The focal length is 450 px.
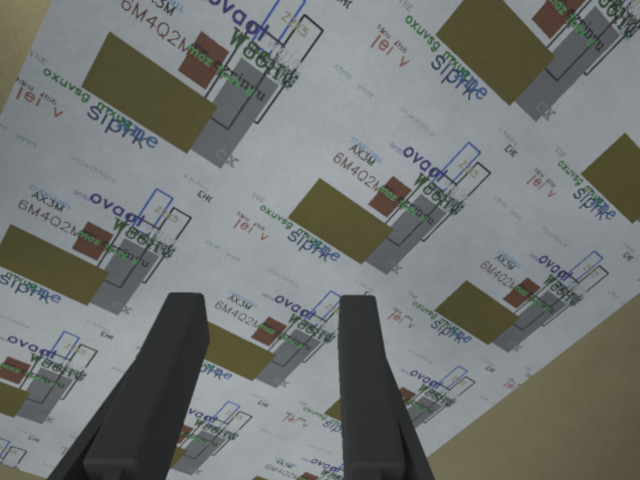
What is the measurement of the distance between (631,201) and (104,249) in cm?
17.5

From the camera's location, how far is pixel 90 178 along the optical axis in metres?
0.13

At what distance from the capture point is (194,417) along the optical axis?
0.614ft

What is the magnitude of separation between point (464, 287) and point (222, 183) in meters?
0.09

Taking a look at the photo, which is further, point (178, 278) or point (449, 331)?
point (449, 331)

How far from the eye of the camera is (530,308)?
0.566ft

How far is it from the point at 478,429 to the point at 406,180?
133mm

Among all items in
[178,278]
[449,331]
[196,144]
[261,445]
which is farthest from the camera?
[261,445]

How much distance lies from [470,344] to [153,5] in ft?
0.52

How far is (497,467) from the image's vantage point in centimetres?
22.4

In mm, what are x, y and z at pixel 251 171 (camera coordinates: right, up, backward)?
(-21, 21, -135)

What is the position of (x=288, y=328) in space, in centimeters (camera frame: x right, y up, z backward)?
(-1.2, -3.3, -16.7)

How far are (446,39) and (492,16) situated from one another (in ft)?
0.04

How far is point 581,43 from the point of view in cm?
12.5

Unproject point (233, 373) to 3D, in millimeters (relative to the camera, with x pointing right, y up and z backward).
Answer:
(-34, -52, -176)

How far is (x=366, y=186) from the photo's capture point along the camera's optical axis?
0.14 m

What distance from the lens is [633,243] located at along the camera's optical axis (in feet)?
0.53

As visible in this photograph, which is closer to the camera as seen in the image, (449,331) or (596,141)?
(596,141)

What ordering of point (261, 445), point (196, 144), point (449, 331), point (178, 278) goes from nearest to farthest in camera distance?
point (196, 144) → point (178, 278) → point (449, 331) → point (261, 445)

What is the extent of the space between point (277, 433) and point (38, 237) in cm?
12.3

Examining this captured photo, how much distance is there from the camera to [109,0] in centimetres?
11.0

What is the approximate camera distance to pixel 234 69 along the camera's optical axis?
12.1 centimetres
